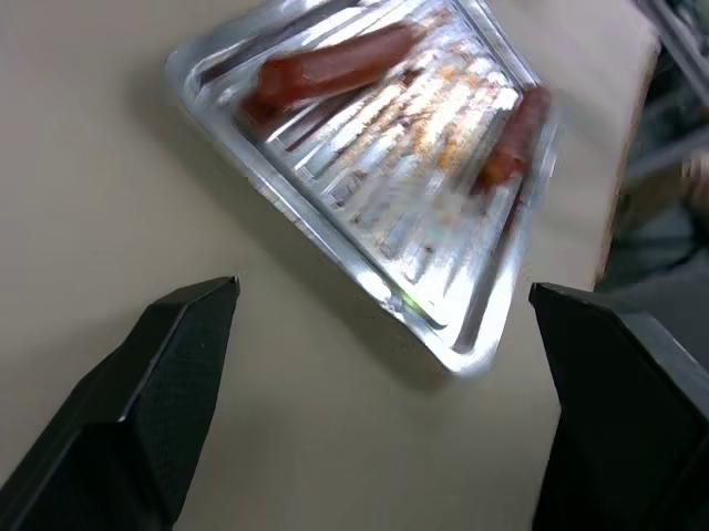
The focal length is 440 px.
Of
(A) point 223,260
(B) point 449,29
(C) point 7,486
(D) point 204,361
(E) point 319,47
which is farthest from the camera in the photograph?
(B) point 449,29

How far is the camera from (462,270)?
185 mm

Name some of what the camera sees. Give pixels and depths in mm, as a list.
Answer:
- shallow ribbed silvery metal tray (377,165): 180 mm

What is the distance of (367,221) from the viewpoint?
0.544ft

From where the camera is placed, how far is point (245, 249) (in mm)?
131

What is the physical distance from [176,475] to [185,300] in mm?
28

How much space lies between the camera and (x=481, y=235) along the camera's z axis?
200 millimetres

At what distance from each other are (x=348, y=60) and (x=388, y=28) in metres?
0.04

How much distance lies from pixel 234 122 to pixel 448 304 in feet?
0.34

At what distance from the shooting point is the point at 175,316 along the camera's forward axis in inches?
2.78

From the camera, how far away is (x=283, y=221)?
14.4 cm

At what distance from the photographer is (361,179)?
0.565ft

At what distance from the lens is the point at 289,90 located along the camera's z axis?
14.9 cm

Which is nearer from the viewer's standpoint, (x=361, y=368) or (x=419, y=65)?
(x=361, y=368)

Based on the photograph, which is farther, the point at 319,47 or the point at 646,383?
the point at 319,47

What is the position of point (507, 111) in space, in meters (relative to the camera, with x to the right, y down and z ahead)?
(0.089, -0.091, 0.252)

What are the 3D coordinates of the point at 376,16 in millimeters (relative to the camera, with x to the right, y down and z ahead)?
(10, -123, 211)

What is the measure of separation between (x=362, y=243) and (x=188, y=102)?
0.244 feet
